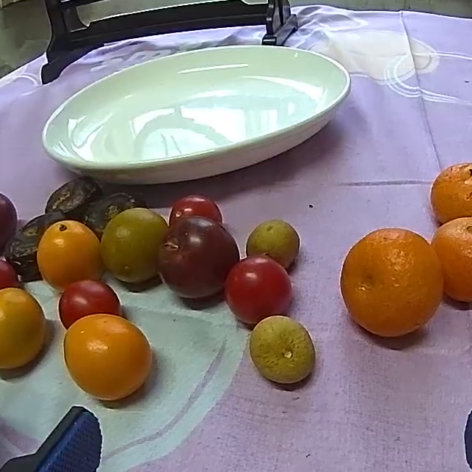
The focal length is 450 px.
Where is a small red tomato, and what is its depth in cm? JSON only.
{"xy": [255, 283], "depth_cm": 19.2}
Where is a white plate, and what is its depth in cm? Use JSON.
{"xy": [211, 111], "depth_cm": 36.7}
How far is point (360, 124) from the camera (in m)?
0.34
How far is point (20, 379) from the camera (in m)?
0.19
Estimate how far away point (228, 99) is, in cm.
38.3
